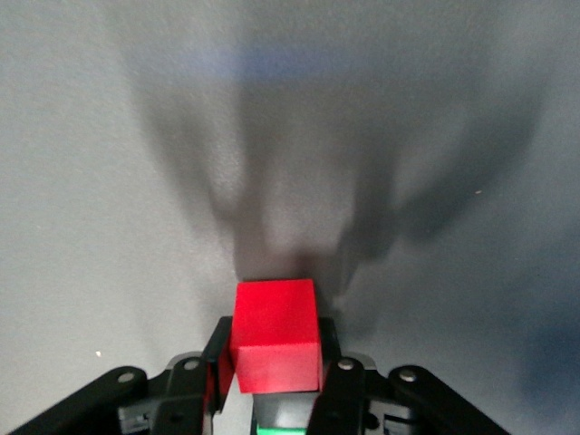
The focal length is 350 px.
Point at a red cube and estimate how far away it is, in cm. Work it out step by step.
Location: (275, 344)
Edge pixels: (272, 281), (278, 392)
Span in pixels = √((278 - 272)² + (392 - 281)²) = 111 px
Physical span ≈ 4.4 cm
Distance from the camera = focal length · physical span / span in pixels = 350 · 4.4 / 111 = 13.9 cm
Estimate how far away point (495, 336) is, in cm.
18.0
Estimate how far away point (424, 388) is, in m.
0.10
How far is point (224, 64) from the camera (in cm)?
10.9
